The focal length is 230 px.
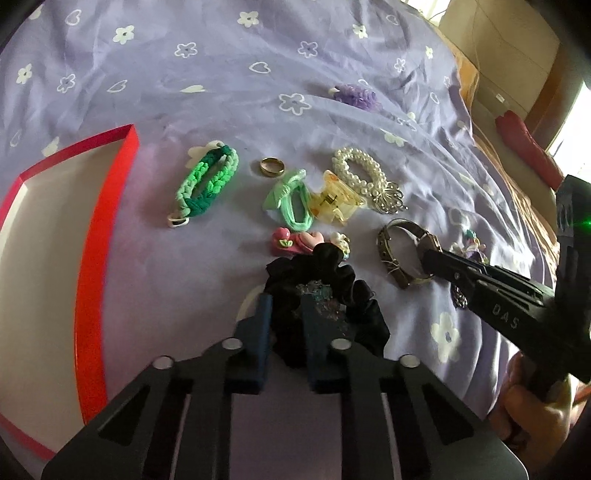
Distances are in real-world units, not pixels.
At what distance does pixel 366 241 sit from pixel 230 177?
4.76 inches

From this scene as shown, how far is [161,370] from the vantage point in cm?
6.0

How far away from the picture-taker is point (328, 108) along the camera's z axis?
26.7 cm

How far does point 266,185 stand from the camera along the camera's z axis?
184 millimetres

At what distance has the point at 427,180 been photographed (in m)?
0.241

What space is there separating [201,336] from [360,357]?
8.6 centimetres

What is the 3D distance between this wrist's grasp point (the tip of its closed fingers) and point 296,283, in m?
0.013

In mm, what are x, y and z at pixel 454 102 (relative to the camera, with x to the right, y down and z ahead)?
(531, -438, 460)

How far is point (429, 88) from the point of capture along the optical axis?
1.404 feet

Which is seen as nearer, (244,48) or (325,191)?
(325,191)

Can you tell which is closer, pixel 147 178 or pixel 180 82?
pixel 147 178

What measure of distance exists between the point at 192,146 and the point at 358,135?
19.3cm

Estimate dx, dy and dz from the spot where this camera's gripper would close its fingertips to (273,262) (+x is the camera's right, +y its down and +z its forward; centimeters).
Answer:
(-0.7, -2.3, 0.8)

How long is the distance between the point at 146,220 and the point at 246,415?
0.147 m

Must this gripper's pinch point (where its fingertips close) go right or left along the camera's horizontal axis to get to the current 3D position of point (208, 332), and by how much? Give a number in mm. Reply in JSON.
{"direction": "left", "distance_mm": 43}

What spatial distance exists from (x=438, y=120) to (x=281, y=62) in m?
0.448

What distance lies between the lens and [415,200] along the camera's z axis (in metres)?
0.215

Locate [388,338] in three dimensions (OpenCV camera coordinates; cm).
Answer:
(5.9, 5.4, 11.2)

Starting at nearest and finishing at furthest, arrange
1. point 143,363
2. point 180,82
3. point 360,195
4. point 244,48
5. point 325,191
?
point 143,363 < point 325,191 < point 360,195 < point 180,82 < point 244,48

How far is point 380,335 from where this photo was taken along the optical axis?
0.112 m

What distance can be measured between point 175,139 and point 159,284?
15.7 cm

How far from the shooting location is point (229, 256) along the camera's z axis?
14.7 centimetres

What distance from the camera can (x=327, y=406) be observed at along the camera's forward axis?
0.099m

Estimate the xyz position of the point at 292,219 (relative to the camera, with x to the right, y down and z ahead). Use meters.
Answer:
(0.005, -0.016, 0.160)

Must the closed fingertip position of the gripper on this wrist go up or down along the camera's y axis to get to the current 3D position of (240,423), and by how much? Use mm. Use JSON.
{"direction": "down", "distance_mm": 58}

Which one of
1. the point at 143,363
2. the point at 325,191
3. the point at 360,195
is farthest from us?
the point at 360,195

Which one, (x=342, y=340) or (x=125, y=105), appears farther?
(x=125, y=105)
